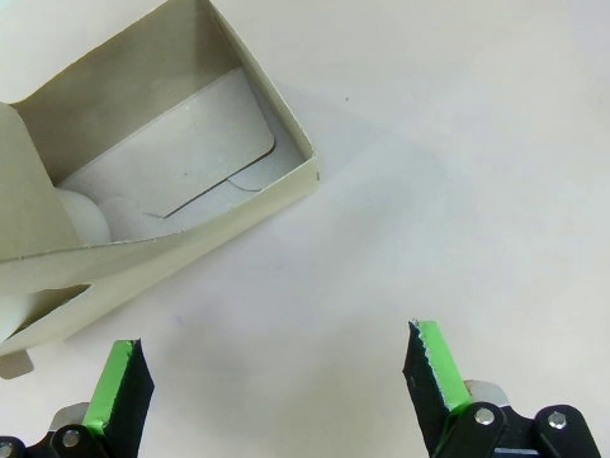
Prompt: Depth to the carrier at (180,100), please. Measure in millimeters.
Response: 246

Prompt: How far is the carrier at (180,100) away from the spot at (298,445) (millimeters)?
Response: 203

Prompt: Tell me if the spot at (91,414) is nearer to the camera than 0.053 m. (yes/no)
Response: No.

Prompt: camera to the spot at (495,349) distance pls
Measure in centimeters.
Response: 23.1

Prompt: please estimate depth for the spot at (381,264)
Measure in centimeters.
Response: 23.7

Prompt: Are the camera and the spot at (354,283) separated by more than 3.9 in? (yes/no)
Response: Yes.

